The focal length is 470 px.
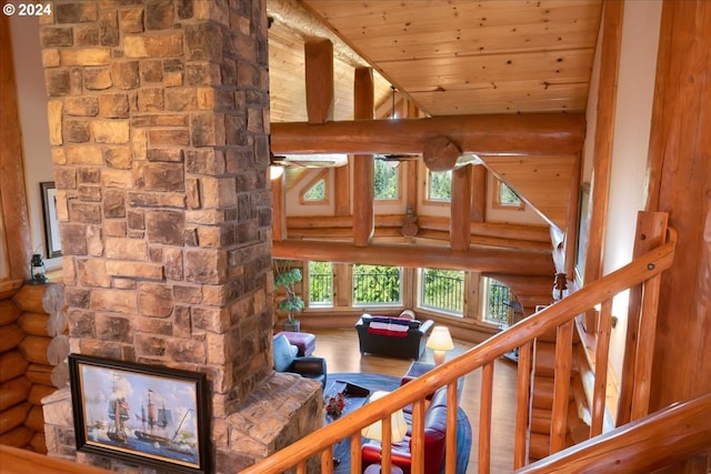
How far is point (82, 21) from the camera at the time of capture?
2.46m

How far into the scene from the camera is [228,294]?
249 centimetres

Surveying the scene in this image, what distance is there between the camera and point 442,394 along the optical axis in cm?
543

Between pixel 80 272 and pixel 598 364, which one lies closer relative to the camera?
pixel 598 364

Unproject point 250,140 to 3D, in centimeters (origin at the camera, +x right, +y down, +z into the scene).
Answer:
(-59, -54, 266)

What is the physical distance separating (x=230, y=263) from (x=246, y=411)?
32.6 inches

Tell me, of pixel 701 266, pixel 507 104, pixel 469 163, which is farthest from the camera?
pixel 469 163

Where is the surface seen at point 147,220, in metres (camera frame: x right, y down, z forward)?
(-1.10, -0.09, 2.49)

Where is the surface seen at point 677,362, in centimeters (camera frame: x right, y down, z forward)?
(108, 42, 159)

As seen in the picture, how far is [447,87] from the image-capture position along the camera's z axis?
4191 mm

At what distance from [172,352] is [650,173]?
7.82ft

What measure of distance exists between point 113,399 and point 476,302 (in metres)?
8.09

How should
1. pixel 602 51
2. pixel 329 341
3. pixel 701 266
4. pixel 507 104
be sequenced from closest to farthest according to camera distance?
pixel 701 266
pixel 602 51
pixel 507 104
pixel 329 341

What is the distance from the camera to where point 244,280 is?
2.66 m

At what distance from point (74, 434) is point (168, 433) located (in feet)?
2.10

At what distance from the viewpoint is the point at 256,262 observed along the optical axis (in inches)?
109

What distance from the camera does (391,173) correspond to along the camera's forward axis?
1052 centimetres

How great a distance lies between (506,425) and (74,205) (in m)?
5.66

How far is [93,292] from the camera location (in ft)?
8.75

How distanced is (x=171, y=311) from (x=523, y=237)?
7.29 metres

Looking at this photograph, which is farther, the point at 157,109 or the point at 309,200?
the point at 309,200

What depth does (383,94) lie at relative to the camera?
31.9 feet

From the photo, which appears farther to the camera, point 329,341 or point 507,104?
point 329,341
